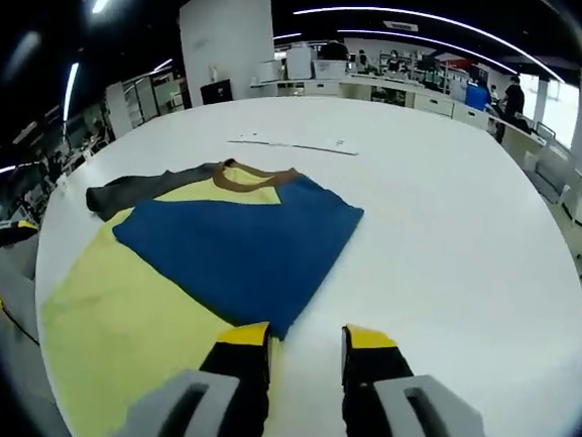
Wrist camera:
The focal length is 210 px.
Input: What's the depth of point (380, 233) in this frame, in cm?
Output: 19.2 centimeters
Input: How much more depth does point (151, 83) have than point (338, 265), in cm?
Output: 381.3 centimeters
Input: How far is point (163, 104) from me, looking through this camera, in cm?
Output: 441.3 centimeters
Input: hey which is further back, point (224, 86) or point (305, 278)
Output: point (224, 86)
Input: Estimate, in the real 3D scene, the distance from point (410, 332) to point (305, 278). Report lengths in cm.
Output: 8.9 centimeters
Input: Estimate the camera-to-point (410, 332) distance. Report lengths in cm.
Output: 11.6 centimeters
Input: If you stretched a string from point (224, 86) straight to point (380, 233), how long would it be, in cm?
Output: 272.9 centimeters
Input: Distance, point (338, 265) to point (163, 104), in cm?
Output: 634.0 centimeters
